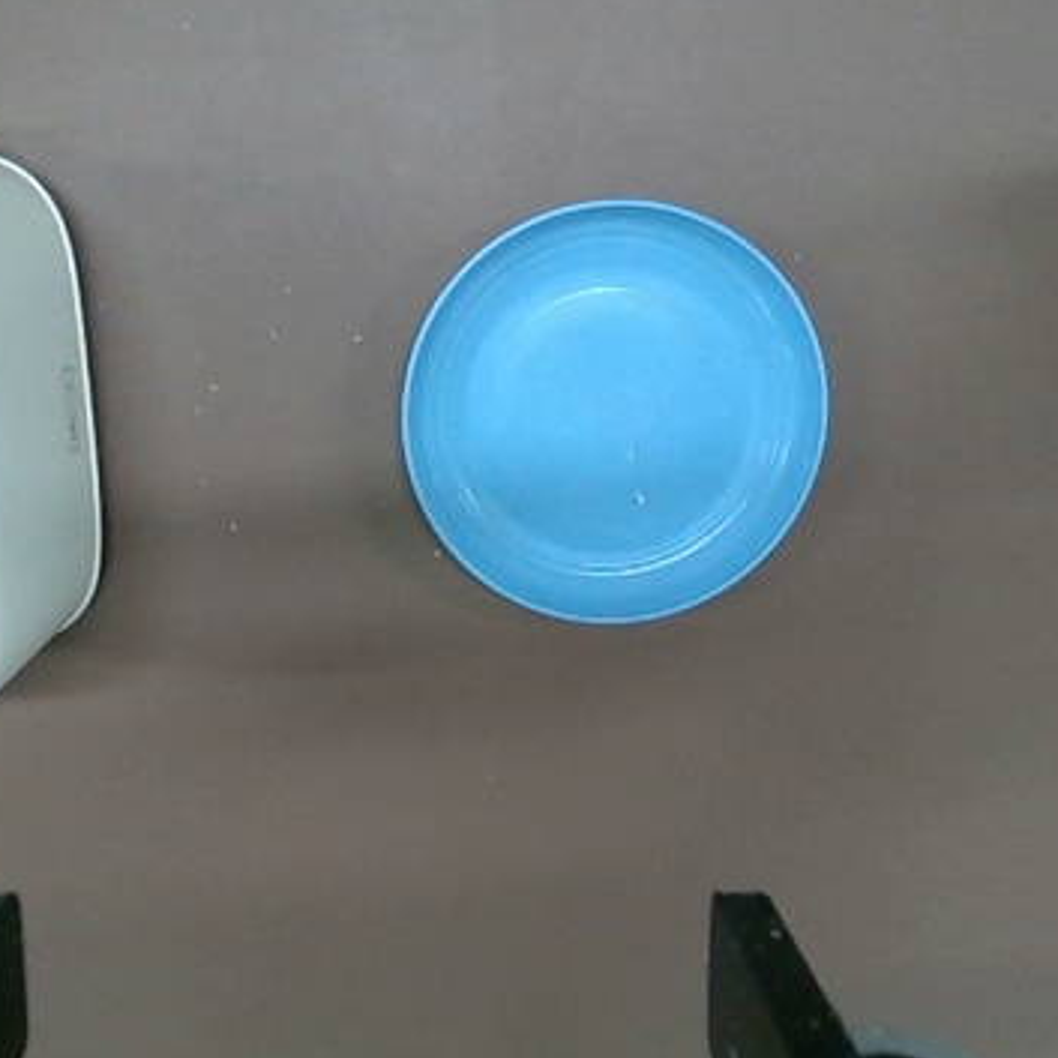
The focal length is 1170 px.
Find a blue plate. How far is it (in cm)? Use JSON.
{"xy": [618, 376], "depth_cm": 55.3}
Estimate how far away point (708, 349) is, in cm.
55.0
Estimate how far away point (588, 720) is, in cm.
59.5
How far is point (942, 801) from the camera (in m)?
0.608
